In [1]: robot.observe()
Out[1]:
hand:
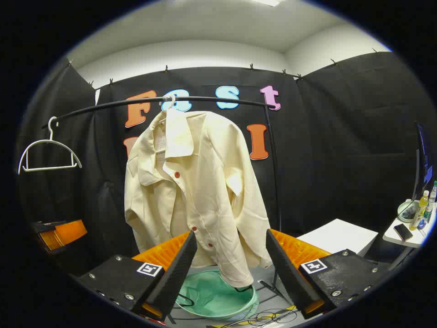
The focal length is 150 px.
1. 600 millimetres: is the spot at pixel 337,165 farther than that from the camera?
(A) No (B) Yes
(B) Yes
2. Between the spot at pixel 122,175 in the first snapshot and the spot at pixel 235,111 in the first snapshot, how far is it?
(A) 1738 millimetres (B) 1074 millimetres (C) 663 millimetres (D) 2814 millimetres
(B) 1074 millimetres
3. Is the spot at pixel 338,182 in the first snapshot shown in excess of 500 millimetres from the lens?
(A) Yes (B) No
(A) Yes
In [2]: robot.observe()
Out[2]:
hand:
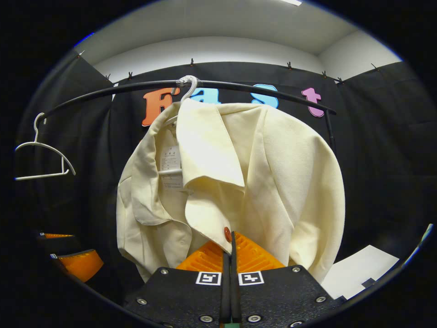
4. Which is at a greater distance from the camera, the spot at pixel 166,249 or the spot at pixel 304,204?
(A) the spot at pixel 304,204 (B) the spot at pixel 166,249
(B) the spot at pixel 166,249
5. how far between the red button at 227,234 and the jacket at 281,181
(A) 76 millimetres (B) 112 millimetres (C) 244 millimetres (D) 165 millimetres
(A) 76 millimetres
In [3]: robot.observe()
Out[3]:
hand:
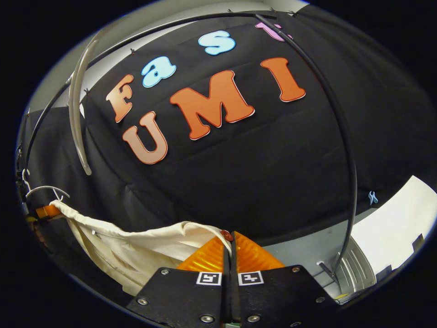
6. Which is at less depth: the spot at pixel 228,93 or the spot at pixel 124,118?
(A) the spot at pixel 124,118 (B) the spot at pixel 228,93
(B) the spot at pixel 228,93
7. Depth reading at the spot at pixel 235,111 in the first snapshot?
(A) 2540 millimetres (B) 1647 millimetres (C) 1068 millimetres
(C) 1068 millimetres
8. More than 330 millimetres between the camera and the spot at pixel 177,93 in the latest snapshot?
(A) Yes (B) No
(A) Yes
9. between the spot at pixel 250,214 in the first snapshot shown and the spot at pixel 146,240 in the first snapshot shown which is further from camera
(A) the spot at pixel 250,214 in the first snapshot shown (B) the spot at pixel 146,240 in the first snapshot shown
(B) the spot at pixel 146,240 in the first snapshot shown
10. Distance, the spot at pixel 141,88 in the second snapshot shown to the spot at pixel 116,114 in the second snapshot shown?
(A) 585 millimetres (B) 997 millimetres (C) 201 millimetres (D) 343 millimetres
(B) 997 millimetres
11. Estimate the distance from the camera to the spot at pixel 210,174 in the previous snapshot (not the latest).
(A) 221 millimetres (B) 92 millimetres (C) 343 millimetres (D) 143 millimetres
(D) 143 millimetres
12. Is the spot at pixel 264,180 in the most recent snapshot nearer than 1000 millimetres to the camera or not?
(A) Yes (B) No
(A) Yes
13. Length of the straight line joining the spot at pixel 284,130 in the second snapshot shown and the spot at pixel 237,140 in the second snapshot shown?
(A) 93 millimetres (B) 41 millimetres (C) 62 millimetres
(C) 62 millimetres
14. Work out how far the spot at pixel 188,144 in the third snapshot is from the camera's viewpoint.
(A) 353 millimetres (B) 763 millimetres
(B) 763 millimetres
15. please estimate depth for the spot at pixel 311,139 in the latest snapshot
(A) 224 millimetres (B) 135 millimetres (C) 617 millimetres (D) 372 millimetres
(C) 617 millimetres
